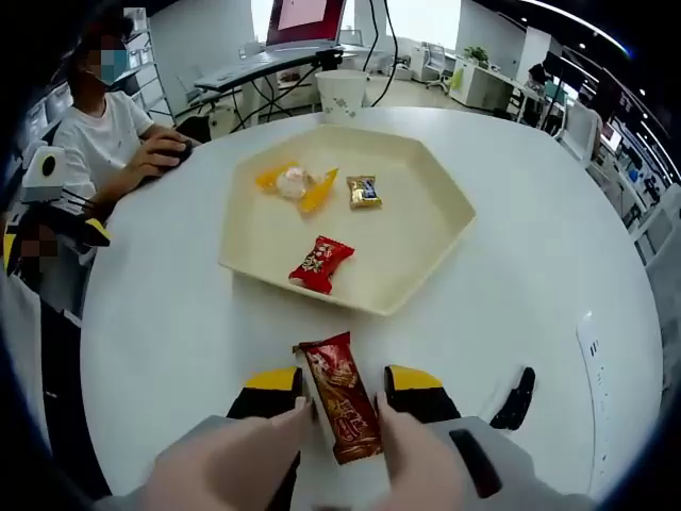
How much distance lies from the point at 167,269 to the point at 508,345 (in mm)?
306

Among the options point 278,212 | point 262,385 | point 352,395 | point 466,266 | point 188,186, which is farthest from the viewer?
point 188,186

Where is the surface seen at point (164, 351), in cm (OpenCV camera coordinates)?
(-14.7, 7.3, 13.0)

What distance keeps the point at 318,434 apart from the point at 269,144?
327 mm

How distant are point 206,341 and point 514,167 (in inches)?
17.62

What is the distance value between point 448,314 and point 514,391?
3.39 inches

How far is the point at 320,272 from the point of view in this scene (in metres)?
0.144

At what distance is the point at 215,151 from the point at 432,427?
0.387 metres

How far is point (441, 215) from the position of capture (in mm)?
183

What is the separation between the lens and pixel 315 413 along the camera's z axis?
0.380ft

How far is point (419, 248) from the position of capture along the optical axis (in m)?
0.171

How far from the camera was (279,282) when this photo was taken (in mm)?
128

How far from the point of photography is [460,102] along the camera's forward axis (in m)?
2.502

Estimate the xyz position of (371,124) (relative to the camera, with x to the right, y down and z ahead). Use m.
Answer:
(0.043, -0.213, 0.295)

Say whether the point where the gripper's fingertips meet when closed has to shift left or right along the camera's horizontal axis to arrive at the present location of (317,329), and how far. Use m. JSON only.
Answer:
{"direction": "left", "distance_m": 0.029}

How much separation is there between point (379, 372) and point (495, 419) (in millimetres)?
99

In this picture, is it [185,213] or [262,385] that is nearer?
[262,385]

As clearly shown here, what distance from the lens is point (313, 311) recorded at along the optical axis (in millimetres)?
152

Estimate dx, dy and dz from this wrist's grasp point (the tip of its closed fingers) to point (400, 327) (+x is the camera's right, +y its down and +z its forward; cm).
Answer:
(2.7, -1.2, 1.8)

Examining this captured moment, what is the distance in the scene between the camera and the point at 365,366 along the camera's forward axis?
132mm

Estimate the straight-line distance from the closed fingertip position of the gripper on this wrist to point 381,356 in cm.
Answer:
1.6

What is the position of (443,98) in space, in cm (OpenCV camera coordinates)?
(154.9, -257.3, 255.6)

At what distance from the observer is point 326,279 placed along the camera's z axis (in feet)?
0.468

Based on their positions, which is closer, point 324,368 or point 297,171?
point 324,368

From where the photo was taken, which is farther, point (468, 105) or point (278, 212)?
point (468, 105)

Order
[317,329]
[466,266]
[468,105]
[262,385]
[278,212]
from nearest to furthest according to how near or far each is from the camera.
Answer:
1. [262,385]
2. [317,329]
3. [466,266]
4. [278,212]
5. [468,105]

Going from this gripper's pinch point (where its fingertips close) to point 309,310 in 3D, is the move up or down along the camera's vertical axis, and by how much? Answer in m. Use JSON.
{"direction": "up", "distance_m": 0.023}
